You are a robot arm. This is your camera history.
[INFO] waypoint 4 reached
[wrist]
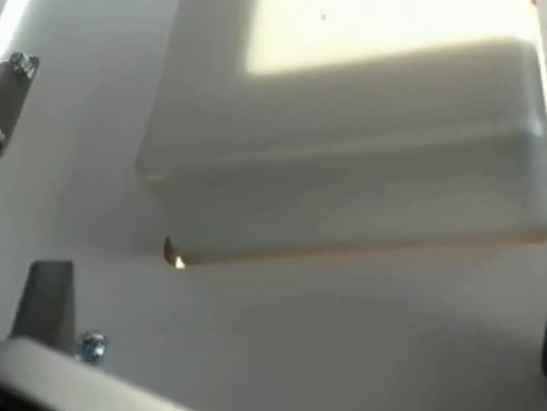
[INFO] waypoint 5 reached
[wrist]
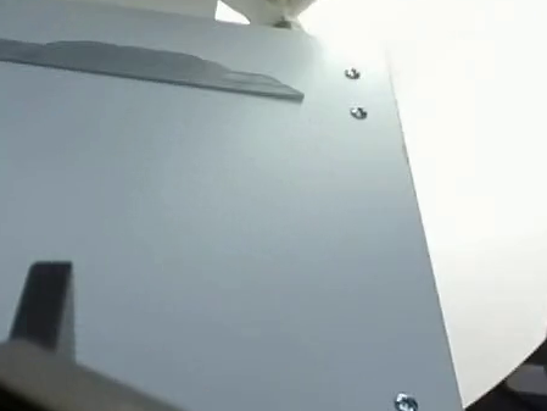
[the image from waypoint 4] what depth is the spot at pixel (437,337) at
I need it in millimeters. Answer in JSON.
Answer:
{"value_mm": 175}
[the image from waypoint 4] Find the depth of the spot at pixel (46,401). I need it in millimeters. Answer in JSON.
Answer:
{"value_mm": 98}
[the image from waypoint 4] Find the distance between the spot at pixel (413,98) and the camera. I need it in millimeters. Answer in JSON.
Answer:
{"value_mm": 167}
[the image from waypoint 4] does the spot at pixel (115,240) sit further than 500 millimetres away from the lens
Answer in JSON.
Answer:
{"value": false}
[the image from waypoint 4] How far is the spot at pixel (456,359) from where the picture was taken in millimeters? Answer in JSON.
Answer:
{"value_mm": 171}
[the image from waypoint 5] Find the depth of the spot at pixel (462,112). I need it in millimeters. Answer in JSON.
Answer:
{"value_mm": 571}
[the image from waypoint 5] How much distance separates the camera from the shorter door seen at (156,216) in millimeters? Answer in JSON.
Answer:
{"value_mm": 351}
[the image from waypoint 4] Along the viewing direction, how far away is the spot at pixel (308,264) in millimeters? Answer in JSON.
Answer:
{"value_mm": 195}
